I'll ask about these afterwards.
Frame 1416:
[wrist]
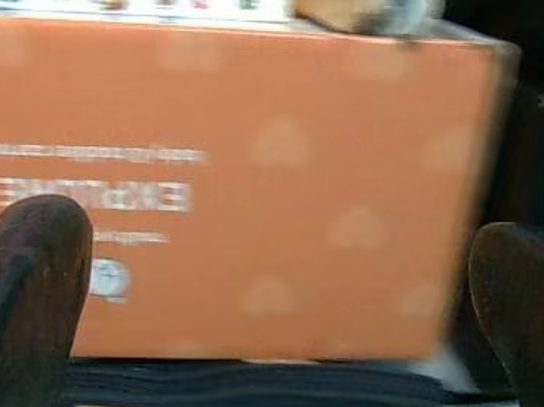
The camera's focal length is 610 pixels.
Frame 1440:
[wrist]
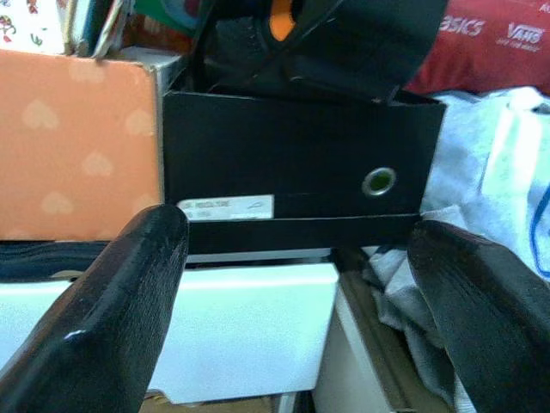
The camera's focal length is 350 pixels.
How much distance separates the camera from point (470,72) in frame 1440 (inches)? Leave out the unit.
15
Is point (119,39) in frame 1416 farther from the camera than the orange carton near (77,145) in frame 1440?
no
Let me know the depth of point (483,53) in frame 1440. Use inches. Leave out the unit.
14
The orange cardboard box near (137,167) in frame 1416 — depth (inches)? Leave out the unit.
8
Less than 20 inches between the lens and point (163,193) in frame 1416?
yes
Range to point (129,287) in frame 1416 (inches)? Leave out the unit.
9
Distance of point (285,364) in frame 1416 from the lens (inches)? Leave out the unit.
10
